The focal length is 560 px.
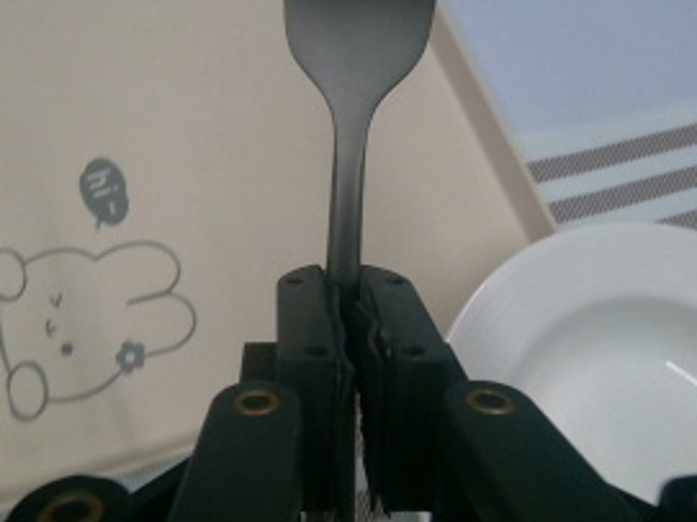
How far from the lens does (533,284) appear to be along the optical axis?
0.221 meters

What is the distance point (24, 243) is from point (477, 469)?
0.208m

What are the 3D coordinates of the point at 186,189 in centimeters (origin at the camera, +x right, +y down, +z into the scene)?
(-7.0, -3.1, 23.7)

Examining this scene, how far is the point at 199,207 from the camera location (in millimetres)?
235

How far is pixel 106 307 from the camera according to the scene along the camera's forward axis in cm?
20.9

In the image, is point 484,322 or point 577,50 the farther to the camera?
point 577,50

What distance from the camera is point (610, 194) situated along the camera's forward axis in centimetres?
29.1

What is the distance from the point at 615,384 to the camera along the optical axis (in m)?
0.241

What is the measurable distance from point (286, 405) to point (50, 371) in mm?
163

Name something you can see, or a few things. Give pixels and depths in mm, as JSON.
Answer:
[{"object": "rabbit drawing", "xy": [86, 322], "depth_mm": 205}, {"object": "fork", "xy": [353, 86], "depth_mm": 107}]

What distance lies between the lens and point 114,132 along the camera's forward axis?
23.9cm

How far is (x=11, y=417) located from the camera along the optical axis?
7.30 inches

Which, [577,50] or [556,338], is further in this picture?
[577,50]

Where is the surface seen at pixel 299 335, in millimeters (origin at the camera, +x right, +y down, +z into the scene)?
(-7, 11, 83)

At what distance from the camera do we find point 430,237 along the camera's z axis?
0.838 feet

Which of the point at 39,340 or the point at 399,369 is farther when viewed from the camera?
the point at 39,340

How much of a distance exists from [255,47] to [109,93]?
75 mm

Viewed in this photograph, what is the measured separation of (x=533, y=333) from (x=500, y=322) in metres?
0.015
